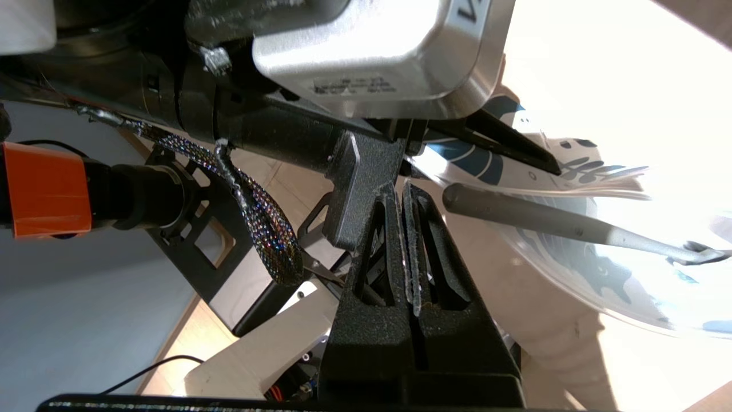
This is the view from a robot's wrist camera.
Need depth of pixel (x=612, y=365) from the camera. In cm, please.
Close to 23.0cm.

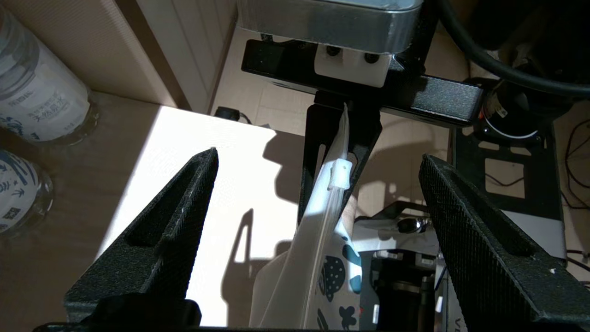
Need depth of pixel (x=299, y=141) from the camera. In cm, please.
Close to 30.1cm.

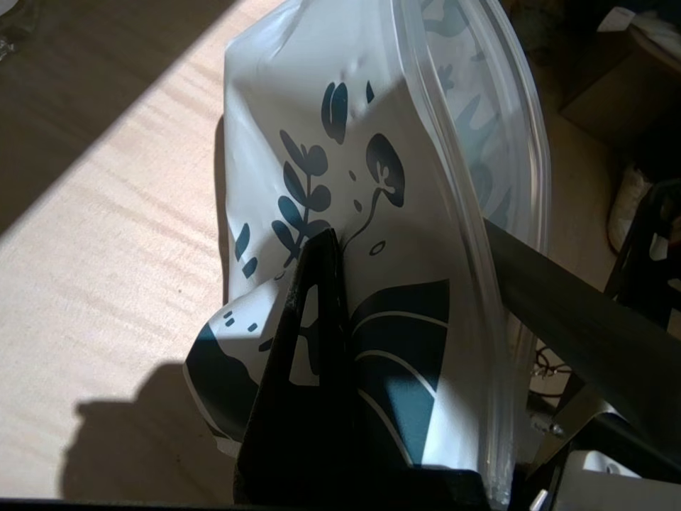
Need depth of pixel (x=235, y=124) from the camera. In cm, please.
Close to 18.2cm.

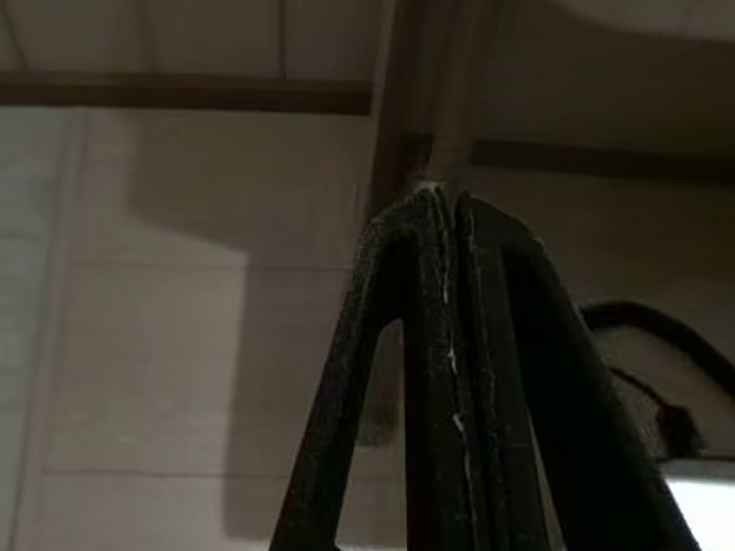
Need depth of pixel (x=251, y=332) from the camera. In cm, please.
Close to 106.5cm.

